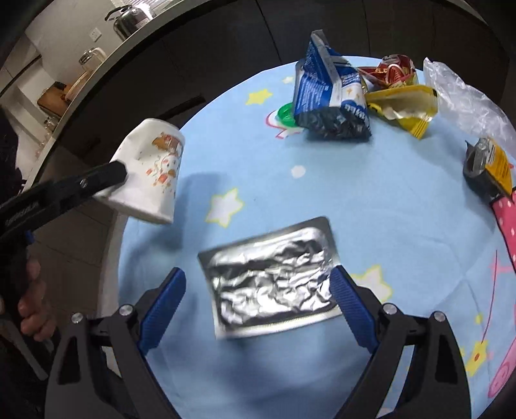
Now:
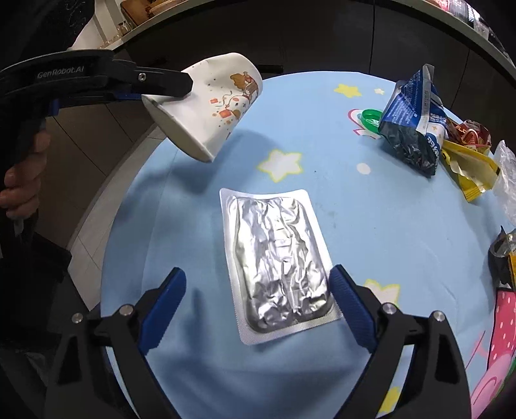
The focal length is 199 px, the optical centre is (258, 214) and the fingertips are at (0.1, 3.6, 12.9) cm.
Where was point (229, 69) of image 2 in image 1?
[148, 137]
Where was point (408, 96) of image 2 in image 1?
[312, 72]
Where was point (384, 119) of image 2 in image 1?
[296, 112]
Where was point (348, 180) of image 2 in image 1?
[287, 189]
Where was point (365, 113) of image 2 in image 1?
[281, 111]
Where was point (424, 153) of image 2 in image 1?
[353, 119]
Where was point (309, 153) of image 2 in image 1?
[244, 183]
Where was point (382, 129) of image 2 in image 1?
[299, 122]
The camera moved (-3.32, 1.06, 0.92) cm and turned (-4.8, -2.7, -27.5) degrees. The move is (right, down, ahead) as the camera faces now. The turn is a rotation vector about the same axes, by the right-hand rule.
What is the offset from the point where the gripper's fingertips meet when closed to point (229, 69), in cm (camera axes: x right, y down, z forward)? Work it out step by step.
Same point in image 1: (148, 137)
Lens distortion: too large to triangulate
Estimated depth: about 11.8 cm
Right of the camera: about -2.2 cm
Down from the camera: about -10.9 cm
From the fingertips = (right, down, depth) - fingertips = (-2.2, -10.9, 11.8) - (0.1, 3.6, 12.9) = (-2.3, -14.5, -1.1) cm
Between the fingers? no
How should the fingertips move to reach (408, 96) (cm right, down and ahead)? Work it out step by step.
Same point in image 1: (312, 72)
Lens distortion: too large to triangulate
Estimated depth: about 14.0 cm
Right of the camera: about 16.2 cm
Down from the camera: about -12.9 cm
From the fingertips = (right, down, depth) - fingertips = (16.2, -12.9, 14.0) - (0.1, 3.6, 12.9) = (16.1, -16.5, 1.1) cm
Between the fingers? no
